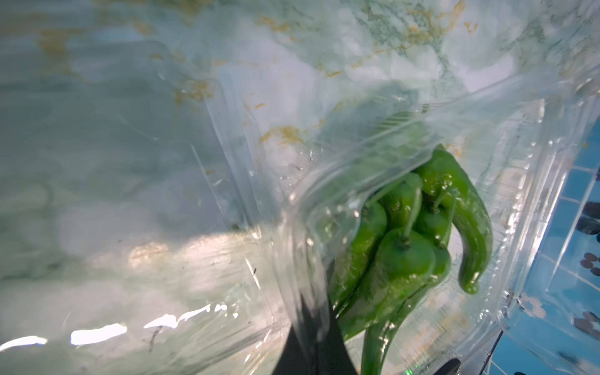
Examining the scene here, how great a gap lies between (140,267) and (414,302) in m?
0.126

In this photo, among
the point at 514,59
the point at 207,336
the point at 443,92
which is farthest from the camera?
the point at 514,59

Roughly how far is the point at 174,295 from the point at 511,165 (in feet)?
1.018

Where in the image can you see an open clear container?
[526,227]

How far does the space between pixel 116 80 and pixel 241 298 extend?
107mm

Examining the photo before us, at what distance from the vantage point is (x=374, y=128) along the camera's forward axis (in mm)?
119

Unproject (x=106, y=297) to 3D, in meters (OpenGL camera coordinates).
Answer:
(-0.082, -0.046, -0.085)

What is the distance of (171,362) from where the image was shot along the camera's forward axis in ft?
0.358

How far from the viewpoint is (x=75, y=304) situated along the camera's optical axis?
0.081 m

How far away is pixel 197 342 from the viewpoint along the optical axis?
113mm

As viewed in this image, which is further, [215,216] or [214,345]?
[214,345]

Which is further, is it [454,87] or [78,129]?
[454,87]

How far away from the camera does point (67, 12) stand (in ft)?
0.186

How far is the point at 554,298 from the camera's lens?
0.419 m

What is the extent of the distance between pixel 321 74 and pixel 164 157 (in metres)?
0.072

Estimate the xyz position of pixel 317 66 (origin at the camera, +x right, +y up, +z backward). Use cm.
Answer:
(0.4, 4.6, -9.3)

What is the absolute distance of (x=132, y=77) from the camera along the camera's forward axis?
2.62 inches

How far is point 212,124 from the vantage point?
0.267 feet
